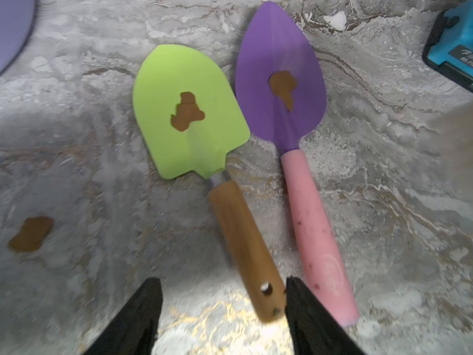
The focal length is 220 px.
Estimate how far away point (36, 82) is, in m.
0.170
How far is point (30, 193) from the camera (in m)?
0.156
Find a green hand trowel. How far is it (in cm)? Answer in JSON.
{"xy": [192, 123], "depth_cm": 17.1}
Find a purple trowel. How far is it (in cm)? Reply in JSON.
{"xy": [280, 89], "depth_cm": 18.2}
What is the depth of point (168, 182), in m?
0.166
